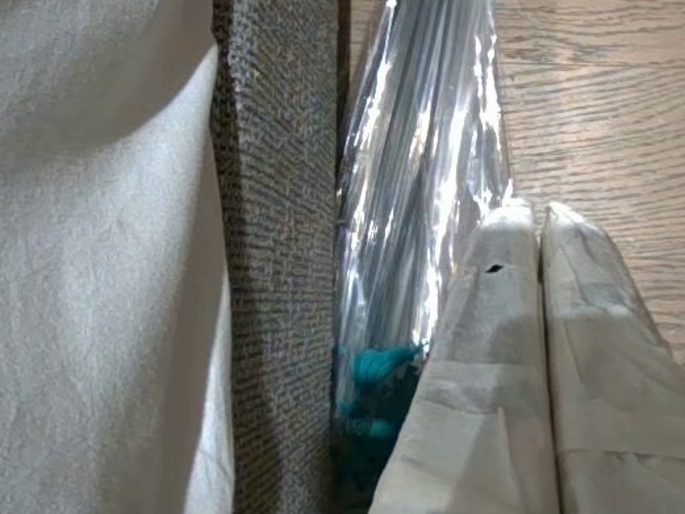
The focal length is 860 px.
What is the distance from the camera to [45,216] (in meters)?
0.174

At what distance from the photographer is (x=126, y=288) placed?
0.197 m

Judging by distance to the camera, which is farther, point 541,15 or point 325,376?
point 541,15

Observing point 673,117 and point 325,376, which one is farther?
point 673,117

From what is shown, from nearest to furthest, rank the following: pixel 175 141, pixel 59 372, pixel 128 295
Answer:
1. pixel 59 372
2. pixel 128 295
3. pixel 175 141

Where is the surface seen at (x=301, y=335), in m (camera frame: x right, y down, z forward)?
(-0.017, 0.036, 0.392)

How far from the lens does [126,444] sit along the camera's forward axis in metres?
0.195

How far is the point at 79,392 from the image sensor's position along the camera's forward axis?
7.01 inches

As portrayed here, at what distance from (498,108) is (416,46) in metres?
0.071

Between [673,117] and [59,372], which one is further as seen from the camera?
[673,117]

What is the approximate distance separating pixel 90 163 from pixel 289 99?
0.578 ft

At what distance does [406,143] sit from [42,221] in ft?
1.338

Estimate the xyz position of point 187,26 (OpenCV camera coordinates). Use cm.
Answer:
(-4.1, -6.3, 24.0)

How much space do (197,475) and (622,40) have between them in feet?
1.517

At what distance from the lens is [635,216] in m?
0.571

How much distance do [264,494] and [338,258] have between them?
0.245 meters

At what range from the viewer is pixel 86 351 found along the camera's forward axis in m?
0.182

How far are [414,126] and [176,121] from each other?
0.350 meters

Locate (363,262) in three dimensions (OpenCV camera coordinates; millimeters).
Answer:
(16, 3, 548)

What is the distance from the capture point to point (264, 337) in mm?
327

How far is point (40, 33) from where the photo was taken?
0.172 meters

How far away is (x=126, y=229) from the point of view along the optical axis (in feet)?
0.658

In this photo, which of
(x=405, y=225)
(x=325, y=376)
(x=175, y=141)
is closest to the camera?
(x=175, y=141)
